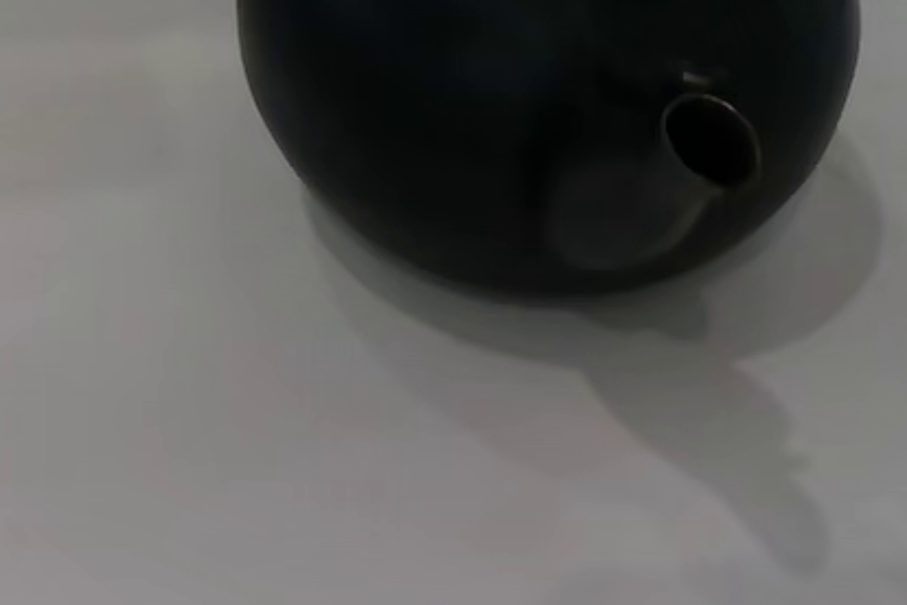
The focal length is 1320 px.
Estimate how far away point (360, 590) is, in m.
0.233
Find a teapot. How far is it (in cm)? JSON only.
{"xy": [550, 5], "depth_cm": 23.1}
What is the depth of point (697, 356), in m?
0.285
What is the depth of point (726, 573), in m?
0.245
